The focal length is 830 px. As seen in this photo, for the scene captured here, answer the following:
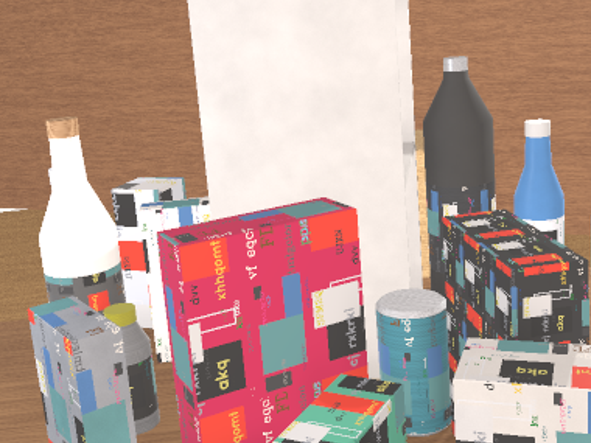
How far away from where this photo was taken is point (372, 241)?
2.761 feet

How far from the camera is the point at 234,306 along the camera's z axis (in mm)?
706

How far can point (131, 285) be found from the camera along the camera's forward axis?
106.5 centimetres

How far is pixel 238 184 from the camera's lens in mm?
851

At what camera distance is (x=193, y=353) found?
0.697 meters

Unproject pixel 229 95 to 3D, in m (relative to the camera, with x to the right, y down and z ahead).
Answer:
(-0.066, -0.127, 0.827)

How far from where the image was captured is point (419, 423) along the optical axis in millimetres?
757

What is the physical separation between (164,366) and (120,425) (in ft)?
1.037

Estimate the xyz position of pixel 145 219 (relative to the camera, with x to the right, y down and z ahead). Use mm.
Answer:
(-167, -2, 924)

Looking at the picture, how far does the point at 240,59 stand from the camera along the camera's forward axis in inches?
32.06

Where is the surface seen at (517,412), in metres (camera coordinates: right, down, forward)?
(0.134, 0.116, 0.504)

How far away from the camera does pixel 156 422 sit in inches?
32.64

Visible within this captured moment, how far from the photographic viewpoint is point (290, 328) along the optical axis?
736 millimetres
